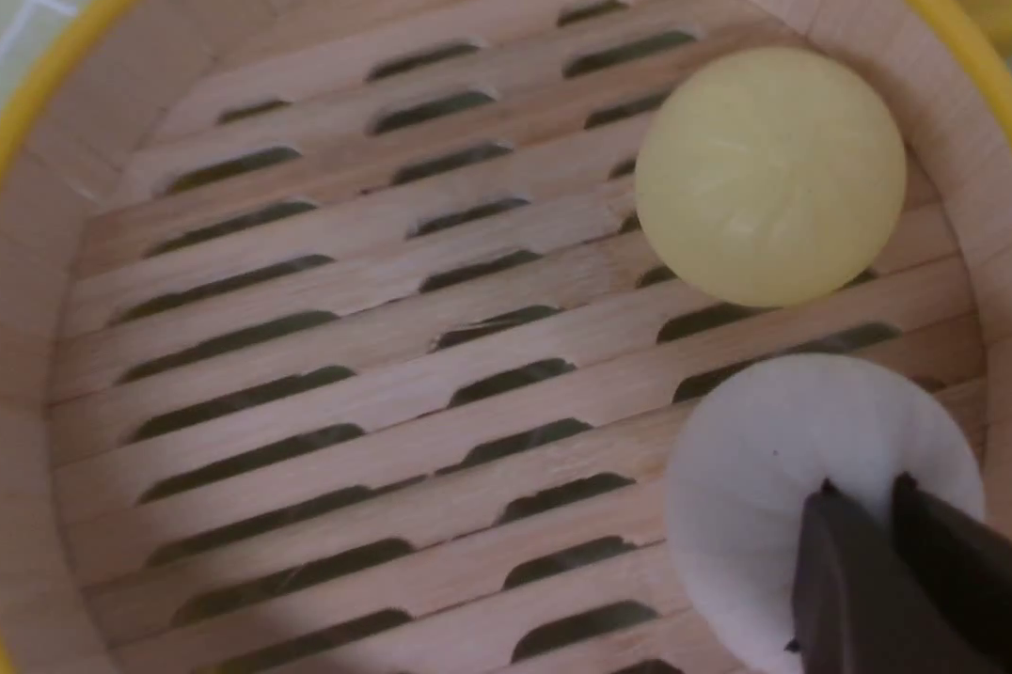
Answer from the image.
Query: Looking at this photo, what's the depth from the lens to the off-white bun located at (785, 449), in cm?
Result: Somewhere near 11.8 cm.
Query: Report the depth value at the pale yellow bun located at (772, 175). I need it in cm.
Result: Roughly 16.7 cm from the viewpoint.
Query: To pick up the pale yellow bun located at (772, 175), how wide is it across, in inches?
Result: 2.2 in, roughly.
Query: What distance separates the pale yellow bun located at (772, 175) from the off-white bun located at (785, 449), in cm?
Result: It's about 7.0 cm.
